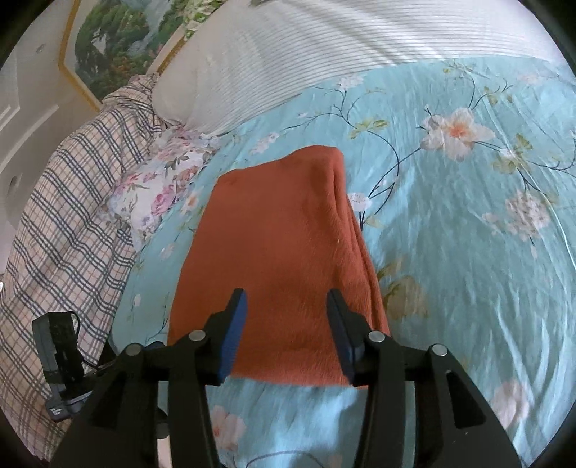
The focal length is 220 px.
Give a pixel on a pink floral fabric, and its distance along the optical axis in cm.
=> x=158, y=180, 60 cm
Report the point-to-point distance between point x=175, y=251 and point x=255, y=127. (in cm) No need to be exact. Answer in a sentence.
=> They're about 37 cm apart.
